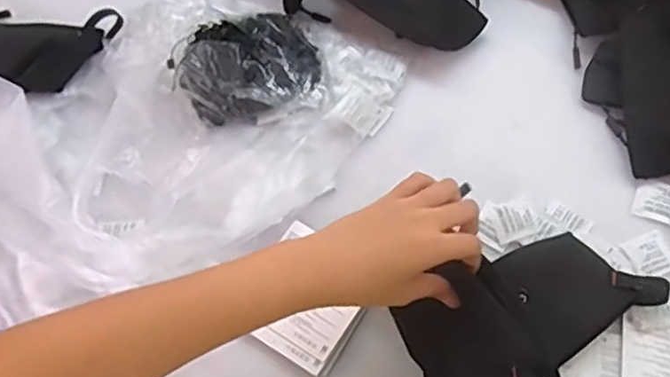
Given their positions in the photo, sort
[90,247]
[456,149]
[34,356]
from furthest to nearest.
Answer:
1. [456,149]
2. [90,247]
3. [34,356]

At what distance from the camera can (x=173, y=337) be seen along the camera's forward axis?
0.42m

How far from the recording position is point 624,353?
519 mm

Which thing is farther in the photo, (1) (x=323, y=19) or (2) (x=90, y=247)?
(1) (x=323, y=19)

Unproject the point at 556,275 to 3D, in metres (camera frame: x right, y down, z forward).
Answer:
(0.193, 0.075, 0.533)

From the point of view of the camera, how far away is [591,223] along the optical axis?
0.57 m

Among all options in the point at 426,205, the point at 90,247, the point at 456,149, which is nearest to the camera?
the point at 426,205

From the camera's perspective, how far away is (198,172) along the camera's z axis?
0.58 metres

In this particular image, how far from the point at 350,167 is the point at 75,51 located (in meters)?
0.33

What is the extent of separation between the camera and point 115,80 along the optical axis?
690 millimetres

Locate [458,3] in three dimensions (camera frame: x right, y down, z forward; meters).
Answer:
(0.137, -0.205, 0.670)

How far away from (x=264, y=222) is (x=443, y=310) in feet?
0.60

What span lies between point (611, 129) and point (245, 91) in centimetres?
37.3

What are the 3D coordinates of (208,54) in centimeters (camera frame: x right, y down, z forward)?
(-11.9, -13.3, 63.9)

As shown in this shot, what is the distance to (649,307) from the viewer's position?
1.739ft

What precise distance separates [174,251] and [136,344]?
15.2 cm

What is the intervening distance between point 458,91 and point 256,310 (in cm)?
34.8

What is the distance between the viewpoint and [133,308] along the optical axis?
41.7 centimetres

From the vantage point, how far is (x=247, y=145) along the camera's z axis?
24.80 inches

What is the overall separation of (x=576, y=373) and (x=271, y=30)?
447 mm

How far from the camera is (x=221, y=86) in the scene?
2.105 ft

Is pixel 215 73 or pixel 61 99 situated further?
pixel 61 99

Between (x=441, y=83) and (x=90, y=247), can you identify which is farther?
(x=441, y=83)
